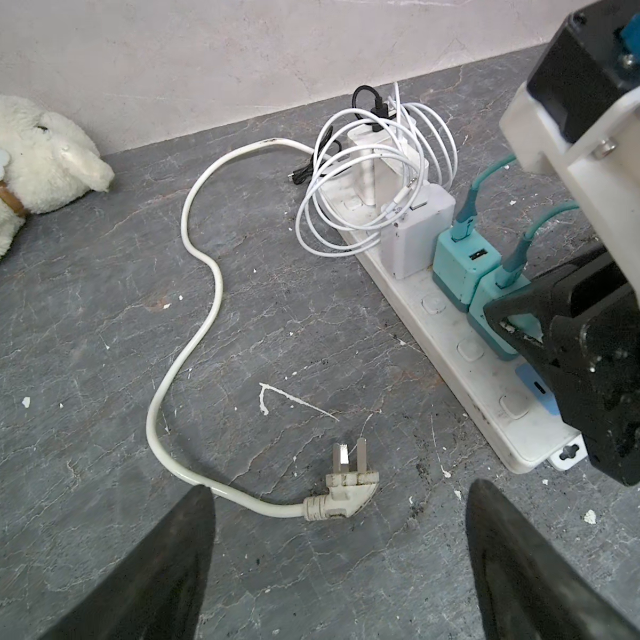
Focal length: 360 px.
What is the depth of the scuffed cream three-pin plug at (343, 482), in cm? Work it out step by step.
Real size ~ 2.9 cm
Opposite edges: (327, 474), (370, 497)
Size in pixels = sqrt((370 - 327)**2 + (497 - 474)**2) = 49 px
Depth = focal length * real size / size in pixels = 360 * 2.9 / 49 = 21.3 cm
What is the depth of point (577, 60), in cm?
12.0
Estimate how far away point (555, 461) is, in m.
0.226
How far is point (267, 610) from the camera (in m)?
0.208
